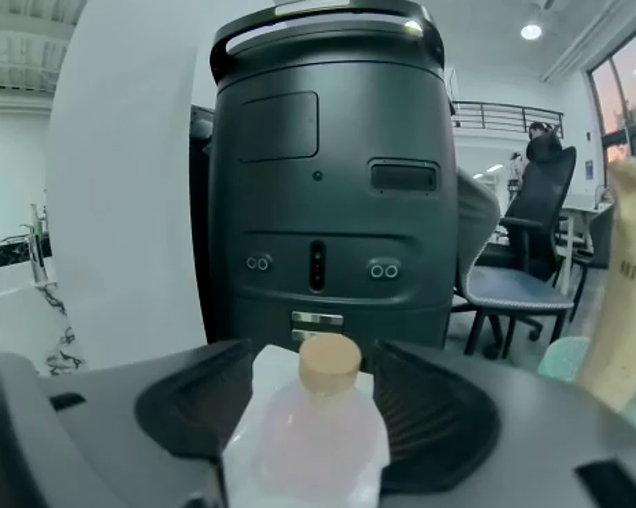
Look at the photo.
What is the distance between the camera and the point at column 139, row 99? 207 mm
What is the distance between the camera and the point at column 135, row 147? 227 mm
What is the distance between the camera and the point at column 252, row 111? 323 mm
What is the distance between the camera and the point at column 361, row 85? 285 mm
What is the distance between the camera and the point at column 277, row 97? 307 mm
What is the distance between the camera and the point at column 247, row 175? 351 mm
